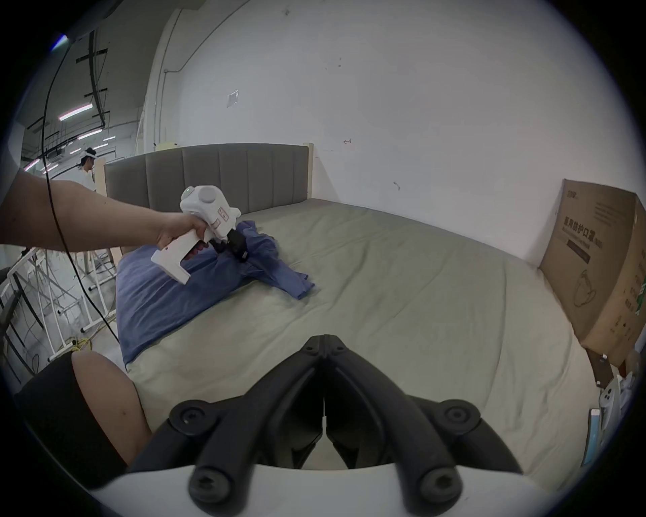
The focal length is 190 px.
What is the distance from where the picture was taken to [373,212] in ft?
3.297

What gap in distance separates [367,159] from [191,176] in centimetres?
91.6

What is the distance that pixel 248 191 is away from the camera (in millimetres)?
872

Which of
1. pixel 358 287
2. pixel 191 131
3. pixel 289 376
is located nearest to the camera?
pixel 289 376

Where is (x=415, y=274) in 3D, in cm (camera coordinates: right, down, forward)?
(24.8, 4.2, 47.5)

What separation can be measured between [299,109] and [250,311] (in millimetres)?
1373

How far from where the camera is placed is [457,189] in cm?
77.6

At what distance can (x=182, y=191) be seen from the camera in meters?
0.601

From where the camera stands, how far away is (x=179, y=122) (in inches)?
89.74

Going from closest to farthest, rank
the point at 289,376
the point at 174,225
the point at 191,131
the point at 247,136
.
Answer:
the point at 289,376 < the point at 174,225 < the point at 247,136 < the point at 191,131

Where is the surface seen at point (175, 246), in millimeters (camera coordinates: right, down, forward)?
(-281, -23, 295)

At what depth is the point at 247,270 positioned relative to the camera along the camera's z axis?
1.382 ft

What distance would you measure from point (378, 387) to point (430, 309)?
0.364 meters

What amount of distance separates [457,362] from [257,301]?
38.8 cm

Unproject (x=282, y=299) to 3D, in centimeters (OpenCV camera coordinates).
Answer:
(-8.1, 8.2, 37.4)

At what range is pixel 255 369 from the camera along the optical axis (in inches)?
9.27

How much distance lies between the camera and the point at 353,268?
490 millimetres

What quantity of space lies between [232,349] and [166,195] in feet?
2.206

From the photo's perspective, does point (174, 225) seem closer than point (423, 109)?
Yes

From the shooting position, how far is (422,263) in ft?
1.733

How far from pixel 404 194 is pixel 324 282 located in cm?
80.4

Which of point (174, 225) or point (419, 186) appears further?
point (419, 186)

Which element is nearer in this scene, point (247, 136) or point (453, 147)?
point (453, 147)
